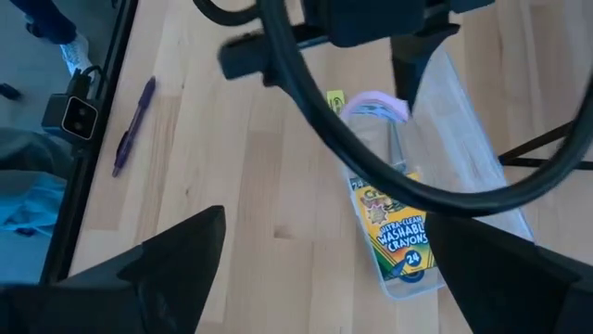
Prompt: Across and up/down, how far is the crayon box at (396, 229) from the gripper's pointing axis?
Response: right: 3.9 inches, then down: 4.6 inches

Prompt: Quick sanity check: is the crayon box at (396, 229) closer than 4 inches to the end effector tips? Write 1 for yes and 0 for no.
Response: 0

